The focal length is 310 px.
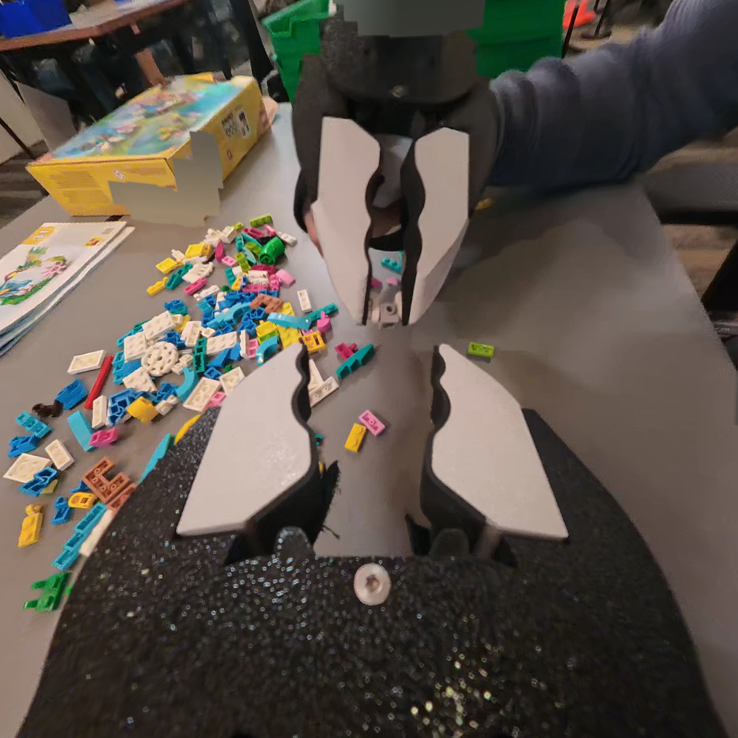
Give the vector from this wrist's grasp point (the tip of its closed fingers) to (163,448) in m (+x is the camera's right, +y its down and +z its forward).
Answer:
(-0.127, 0.059, 0.048)

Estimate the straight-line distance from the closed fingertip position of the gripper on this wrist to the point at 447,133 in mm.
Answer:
105

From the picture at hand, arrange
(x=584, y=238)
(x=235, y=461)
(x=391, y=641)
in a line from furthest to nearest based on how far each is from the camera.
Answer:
1. (x=584, y=238)
2. (x=235, y=461)
3. (x=391, y=641)

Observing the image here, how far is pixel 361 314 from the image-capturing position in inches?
5.38

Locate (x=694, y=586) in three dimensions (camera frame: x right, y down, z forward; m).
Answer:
(0.140, 0.094, 0.133)

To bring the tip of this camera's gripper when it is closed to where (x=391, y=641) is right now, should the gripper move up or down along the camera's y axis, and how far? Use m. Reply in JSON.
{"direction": "down", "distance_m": 0.048}

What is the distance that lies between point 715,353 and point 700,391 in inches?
1.32

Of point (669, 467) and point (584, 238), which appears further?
point (584, 238)

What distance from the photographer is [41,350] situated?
10.57 inches

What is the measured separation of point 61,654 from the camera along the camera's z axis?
1.78 inches

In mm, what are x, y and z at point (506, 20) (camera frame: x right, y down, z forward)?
(116, -295, 262)

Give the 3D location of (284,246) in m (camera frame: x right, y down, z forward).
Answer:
(-0.081, -0.118, 0.299)

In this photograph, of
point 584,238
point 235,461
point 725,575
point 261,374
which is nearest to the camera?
point 235,461

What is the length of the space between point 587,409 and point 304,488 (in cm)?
18.3

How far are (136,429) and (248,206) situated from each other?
0.283m

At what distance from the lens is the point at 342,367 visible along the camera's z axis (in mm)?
211

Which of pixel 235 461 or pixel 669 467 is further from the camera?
pixel 669 467

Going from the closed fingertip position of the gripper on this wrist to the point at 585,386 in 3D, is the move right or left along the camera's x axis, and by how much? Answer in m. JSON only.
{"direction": "right", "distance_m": 0.134}

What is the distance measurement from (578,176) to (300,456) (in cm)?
35.1

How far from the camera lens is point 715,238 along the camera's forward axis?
1.230 metres

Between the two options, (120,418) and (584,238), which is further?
(584,238)

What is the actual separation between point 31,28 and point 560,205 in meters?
2.626

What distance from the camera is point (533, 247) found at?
10.58 inches

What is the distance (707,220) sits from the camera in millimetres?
300

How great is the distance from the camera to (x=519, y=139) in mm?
242

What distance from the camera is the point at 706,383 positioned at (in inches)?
7.19
